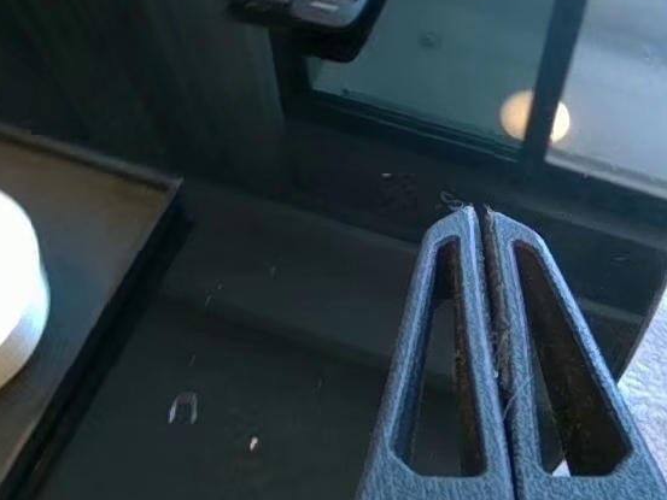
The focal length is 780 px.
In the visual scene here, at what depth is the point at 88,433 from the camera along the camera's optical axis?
39.7cm

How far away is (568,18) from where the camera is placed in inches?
20.19

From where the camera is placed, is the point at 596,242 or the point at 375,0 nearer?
the point at 596,242

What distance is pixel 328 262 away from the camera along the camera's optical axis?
0.435 metres

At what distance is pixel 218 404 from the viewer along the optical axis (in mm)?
399

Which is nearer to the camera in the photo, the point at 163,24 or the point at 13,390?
the point at 13,390

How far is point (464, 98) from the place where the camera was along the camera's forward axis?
0.486m

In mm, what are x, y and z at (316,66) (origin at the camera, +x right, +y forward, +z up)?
(-9, 506, 117)

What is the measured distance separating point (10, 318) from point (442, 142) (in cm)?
25.3

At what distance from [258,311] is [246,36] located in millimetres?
200

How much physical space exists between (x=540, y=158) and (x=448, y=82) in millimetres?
81

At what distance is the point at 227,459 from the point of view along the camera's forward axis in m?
0.385

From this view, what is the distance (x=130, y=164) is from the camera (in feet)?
1.505

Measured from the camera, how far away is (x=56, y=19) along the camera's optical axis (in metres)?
0.541

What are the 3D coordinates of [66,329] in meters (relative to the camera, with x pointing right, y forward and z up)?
(-0.136, 0.419, -0.042)

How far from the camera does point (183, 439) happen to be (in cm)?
39.1

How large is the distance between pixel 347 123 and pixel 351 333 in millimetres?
141

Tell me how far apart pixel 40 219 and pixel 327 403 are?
0.636 feet

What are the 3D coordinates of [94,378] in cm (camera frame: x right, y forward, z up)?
(-12.0, 41.1, -6.6)

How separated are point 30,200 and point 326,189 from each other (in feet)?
0.544
